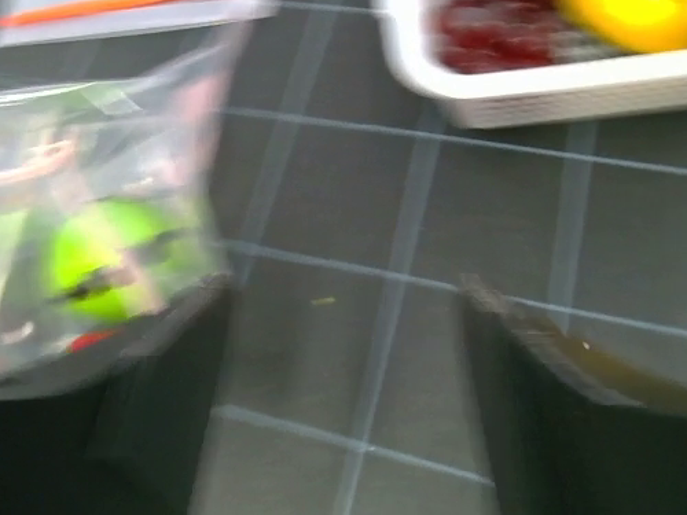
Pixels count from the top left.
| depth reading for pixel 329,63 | 418 millimeters |
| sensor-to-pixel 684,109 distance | 355 millimeters |
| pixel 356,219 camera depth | 375 millimeters |
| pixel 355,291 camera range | 359 millimeters |
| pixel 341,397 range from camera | 340 millimeters |
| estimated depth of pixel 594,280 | 334 millimeters |
